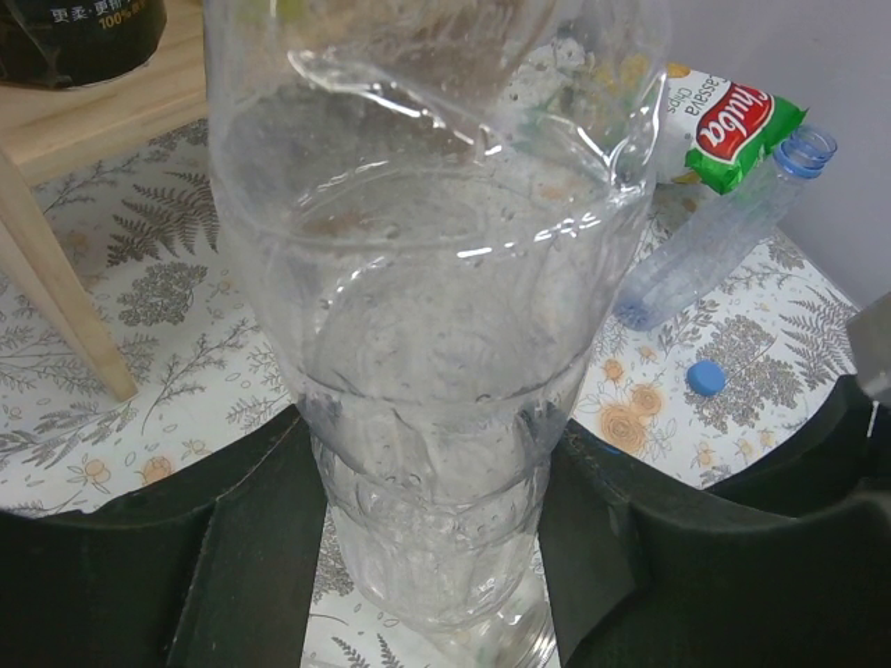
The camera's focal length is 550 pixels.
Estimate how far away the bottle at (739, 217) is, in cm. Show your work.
True size ≈ 22.4 cm
Edge pixels: (624, 323), (830, 136)
Size in pixels = sqrt((830 - 624)^2 + (323 - 136)^2) = 278 px
Distance = focal length * true size / size in pixels = 550 * 22.4 / 278 = 44.3 cm
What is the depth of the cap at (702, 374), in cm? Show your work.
True size ≈ 3.3 cm
Edge pixels: (692, 364), (719, 391)
Size in pixels = sqrt((719 - 692)^2 + (391 - 364)^2) = 38 px
Distance = focal length * true size / size in pixels = 550 * 3.3 / 38 = 47.8 cm
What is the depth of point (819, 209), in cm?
65.4
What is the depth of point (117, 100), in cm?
23.6
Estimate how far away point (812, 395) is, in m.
0.53
